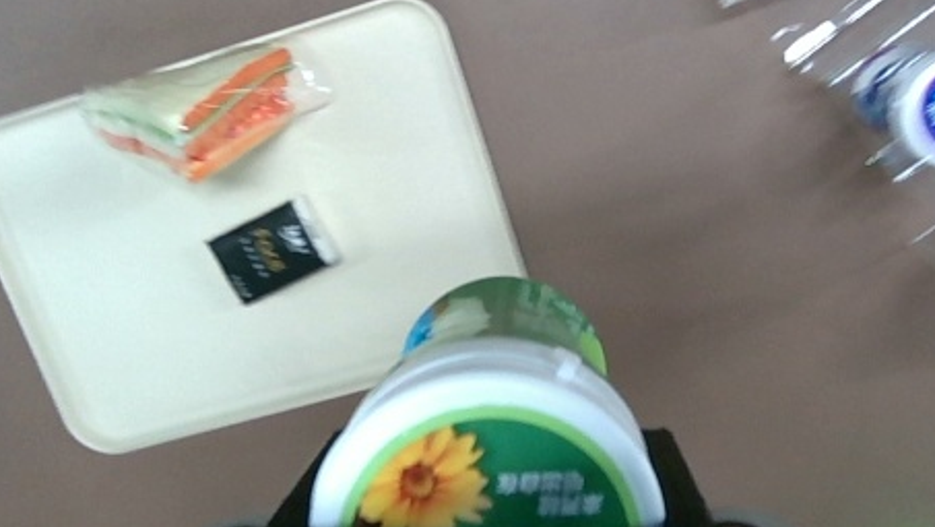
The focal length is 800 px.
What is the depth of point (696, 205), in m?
0.567
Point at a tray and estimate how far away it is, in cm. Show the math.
Pixel: (147, 348)
Opposite edges: (12, 305), (488, 158)
Apparent span = sqrt((488 - 12)**2 + (305 - 158)**2) = 498 px
Real span ~ 38.4 cm
Depth = focal length * real span / apparent span = 800 * 38.4 / 498 = 61.7 cm
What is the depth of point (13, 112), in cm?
57.3
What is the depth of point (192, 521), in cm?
63.6
